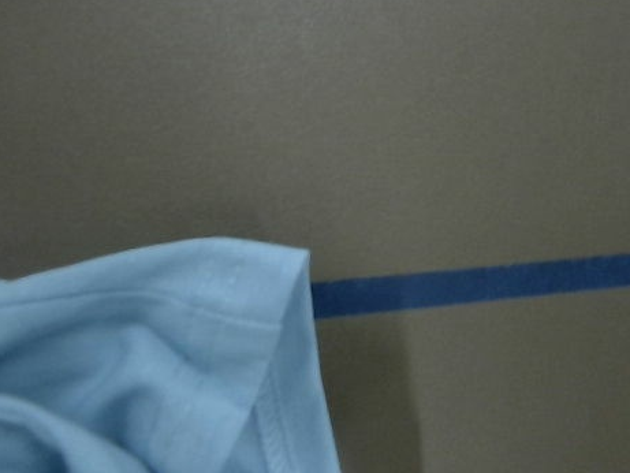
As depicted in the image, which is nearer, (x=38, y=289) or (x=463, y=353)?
(x=38, y=289)

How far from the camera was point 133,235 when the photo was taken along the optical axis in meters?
0.164

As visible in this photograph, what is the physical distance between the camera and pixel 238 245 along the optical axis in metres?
0.168

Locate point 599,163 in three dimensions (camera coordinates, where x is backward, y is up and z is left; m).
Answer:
(-0.201, 0.023, -0.088)

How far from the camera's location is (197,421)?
0.163 metres

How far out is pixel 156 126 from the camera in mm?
168

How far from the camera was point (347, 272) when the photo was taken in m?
0.179

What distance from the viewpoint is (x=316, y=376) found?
17.3 centimetres

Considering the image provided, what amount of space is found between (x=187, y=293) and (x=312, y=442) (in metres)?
0.053

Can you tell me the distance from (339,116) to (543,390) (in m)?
0.101

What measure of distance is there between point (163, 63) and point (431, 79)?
0.078 m

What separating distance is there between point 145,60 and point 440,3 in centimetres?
8.9

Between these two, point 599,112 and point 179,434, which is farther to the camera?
point 599,112

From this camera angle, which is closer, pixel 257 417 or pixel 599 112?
pixel 257 417

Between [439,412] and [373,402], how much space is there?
0.020 m

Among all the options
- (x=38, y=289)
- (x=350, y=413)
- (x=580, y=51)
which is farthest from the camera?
(x=580, y=51)

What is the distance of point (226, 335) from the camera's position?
6.53 inches

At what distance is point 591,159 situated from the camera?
20.0cm

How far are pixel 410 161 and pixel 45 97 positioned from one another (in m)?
0.102

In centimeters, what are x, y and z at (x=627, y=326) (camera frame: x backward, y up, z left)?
(-20.1, -2.8, -9.6)

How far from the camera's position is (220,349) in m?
0.166

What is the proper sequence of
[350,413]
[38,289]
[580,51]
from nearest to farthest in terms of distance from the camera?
[38,289]
[350,413]
[580,51]

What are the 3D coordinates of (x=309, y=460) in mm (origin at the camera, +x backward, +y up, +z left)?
(-173, -60, 2)
